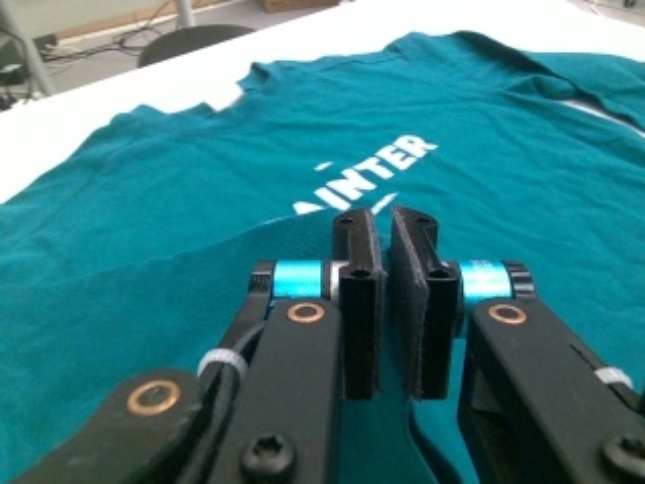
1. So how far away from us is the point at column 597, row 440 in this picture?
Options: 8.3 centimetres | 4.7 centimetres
4.7 centimetres
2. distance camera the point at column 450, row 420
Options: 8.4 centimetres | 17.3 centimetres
17.3 centimetres
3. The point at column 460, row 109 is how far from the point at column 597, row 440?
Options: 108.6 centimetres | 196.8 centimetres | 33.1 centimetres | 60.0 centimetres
33.1 centimetres
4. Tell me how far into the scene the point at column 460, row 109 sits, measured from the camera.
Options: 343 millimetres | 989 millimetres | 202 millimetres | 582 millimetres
343 millimetres
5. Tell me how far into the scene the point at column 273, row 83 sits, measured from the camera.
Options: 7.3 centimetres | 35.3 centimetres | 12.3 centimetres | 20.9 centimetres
35.3 centimetres
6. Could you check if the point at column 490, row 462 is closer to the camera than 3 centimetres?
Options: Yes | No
No
